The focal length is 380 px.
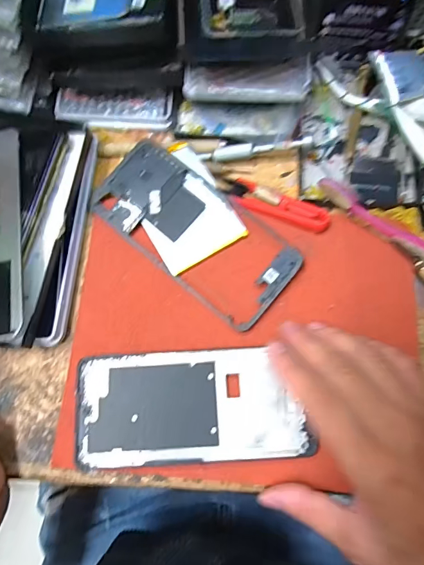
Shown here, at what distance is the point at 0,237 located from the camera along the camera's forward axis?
0.267 m

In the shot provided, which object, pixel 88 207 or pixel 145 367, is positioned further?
pixel 88 207

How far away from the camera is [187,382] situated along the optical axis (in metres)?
0.272

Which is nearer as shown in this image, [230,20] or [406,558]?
[406,558]

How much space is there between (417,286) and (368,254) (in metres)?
0.047

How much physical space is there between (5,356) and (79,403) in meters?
0.072

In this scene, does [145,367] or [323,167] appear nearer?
[145,367]

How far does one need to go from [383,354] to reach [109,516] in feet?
1.101

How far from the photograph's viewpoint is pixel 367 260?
0.967 ft

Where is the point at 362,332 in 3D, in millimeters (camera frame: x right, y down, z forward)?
(111, 37, 282)

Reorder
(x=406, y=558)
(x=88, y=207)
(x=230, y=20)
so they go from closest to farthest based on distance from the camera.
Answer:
1. (x=406, y=558)
2. (x=230, y=20)
3. (x=88, y=207)

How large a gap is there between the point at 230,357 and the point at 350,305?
0.323ft

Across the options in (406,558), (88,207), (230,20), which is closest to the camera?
(406,558)

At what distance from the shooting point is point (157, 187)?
0.304m

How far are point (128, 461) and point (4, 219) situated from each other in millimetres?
188

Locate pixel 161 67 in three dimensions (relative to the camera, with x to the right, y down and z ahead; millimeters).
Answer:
(-41, -174, 310)

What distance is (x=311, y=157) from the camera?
324 millimetres

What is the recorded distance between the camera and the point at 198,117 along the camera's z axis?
1.102 ft

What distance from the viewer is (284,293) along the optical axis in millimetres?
297

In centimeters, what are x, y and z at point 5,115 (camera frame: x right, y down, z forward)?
(-16.5, -13.3, 30.6)

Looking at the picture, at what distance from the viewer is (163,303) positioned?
0.292 m

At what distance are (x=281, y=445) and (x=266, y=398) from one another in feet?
0.104

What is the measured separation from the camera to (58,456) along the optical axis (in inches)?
10.37
